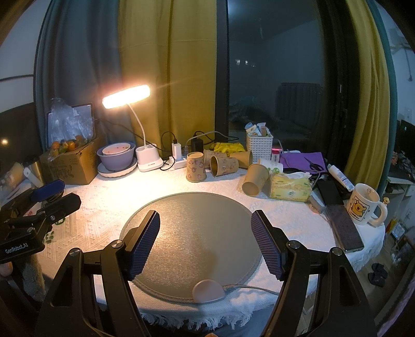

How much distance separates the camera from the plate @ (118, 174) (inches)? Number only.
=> 20.7
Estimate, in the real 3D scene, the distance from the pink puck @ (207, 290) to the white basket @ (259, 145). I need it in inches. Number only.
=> 20.8
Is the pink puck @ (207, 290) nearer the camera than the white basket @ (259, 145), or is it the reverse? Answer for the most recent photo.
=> pink puck
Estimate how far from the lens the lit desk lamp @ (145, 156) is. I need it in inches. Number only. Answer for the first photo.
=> 23.9
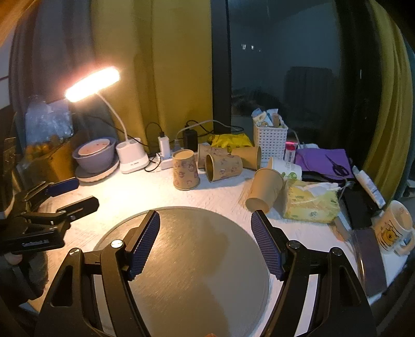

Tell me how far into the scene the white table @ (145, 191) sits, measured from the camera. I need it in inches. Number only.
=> 15.3
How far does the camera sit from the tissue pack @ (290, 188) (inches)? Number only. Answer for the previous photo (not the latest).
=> 15.4
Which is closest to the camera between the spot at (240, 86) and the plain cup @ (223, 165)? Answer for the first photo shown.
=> plain cup @ (223, 165)
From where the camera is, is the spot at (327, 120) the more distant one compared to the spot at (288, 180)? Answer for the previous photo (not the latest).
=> yes
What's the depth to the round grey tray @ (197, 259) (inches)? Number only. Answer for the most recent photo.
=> 9.1
